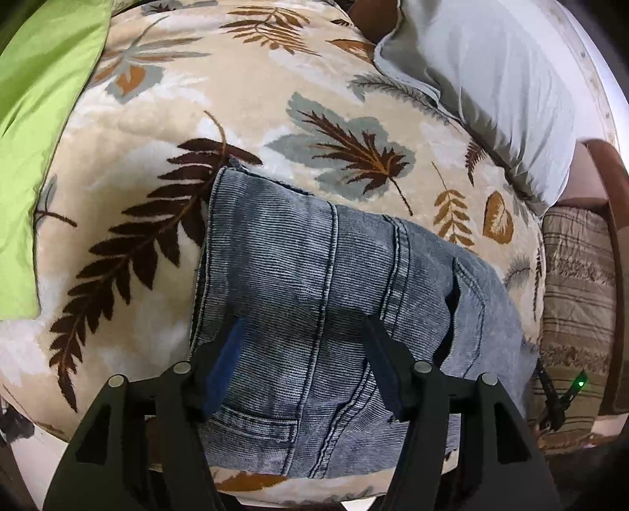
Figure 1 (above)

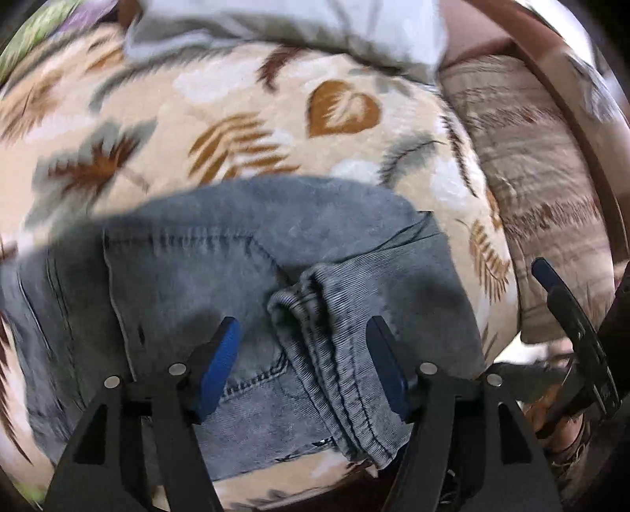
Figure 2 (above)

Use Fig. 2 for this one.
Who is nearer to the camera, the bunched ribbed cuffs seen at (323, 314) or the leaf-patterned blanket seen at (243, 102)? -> bunched ribbed cuffs
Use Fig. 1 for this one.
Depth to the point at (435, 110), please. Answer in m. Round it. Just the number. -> 0.31
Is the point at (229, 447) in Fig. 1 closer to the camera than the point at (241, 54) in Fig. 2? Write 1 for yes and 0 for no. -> 1
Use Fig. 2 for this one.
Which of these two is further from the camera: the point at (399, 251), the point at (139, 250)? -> point at (399, 251)
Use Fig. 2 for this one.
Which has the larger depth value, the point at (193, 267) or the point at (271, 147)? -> point at (271, 147)
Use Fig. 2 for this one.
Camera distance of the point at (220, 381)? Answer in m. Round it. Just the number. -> 0.08
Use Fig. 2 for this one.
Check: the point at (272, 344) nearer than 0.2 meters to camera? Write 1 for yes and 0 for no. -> 1
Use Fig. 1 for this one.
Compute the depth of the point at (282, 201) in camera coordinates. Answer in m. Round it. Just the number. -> 0.12
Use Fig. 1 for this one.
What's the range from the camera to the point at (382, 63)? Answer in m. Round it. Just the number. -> 0.28
